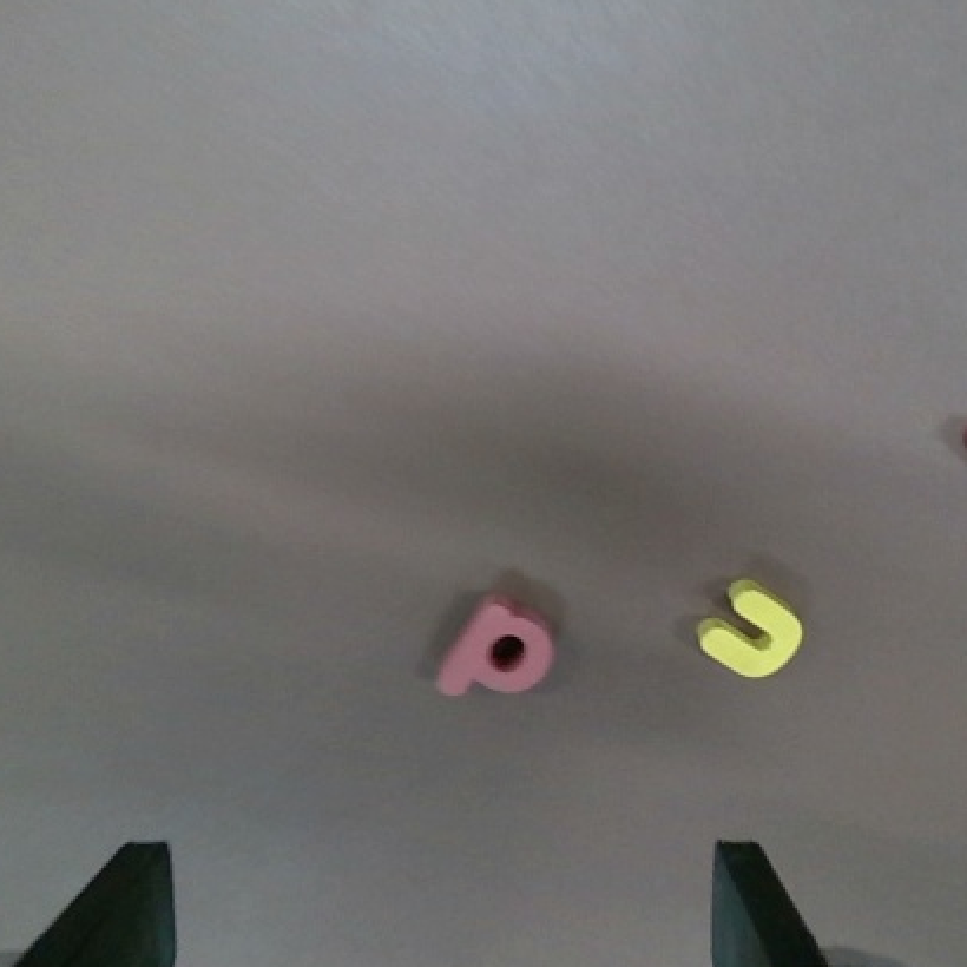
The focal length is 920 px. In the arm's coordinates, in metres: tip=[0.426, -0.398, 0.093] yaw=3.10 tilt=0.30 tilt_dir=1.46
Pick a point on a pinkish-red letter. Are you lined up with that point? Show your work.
Pinkish-red letter: pixel (491, 642)
Spot straight below the gripper: (472, 599)
Gap right in the image ≈ 0.005 m
Gap up in the image ≈ -0.011 m
Image right, in the arm's axes = (cos(yaw), sin(yaw)) = (cos(3.10), sin(3.10)) = (-0.999, 0.042)
Image up, in the arm's axes = (-sin(yaw), cos(yaw)) = (-0.042, -0.999)
Move = gap right · image right + gap up · image up = 0.005 · (-0.999, 0.042) + (-0.011) · (-0.042, -0.999) = (-0.005, 0.011) m
Goal = tip + move = (0.426, -0.398) + (-0.005, 0.011) = (0.421, -0.387) m
Distance to move = √((-0.005)² + 0.011²) = 0.012 m
Lined up (within 0.02 m)? 0.012 < 0.02, so yes
